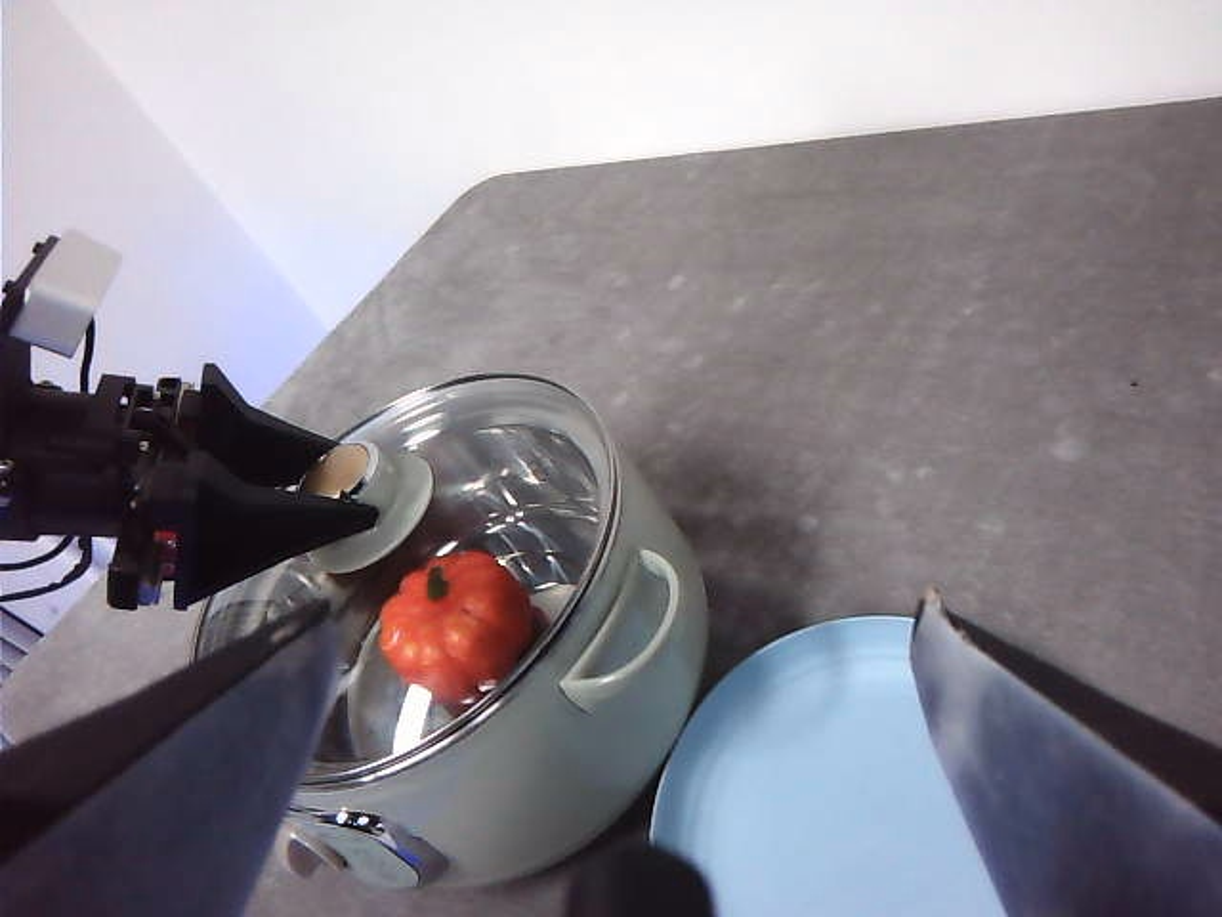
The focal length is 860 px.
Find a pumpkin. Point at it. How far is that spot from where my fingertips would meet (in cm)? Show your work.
Where the fingertips would meet: pixel (625, 622), depth ~ 13.4 cm
Pumpkin: pixel (455, 623), depth ~ 43.0 cm
Ahead = object depth - fingertip depth = 43.0 - 13.4 = 29.6 cm
Right of the fingertips ~ -8.5 cm
Down from the fingertips ~ 5.8 cm
Straight-line distance = sqrt(ahead**2 + right**2 + down**2) = sqrt(29.6**2 + (-8.5)**2 + 5.8**2) = 31.3 cm
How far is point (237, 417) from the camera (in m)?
0.438
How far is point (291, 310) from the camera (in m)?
1.493
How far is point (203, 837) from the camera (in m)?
0.093
